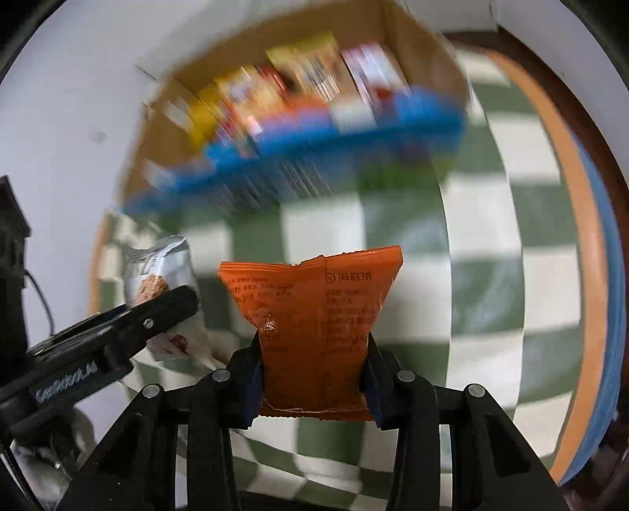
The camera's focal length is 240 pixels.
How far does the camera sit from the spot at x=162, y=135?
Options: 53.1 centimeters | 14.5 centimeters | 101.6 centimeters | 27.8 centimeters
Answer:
27.8 centimeters
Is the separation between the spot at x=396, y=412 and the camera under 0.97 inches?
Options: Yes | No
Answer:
No
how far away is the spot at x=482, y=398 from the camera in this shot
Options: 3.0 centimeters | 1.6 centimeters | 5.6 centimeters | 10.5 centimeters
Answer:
5.6 centimeters
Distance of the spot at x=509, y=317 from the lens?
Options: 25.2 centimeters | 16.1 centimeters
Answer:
16.1 centimeters
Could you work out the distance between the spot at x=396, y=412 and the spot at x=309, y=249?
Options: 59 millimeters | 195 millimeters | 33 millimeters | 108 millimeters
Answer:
195 millimeters
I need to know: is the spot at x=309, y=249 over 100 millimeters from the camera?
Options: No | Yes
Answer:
Yes
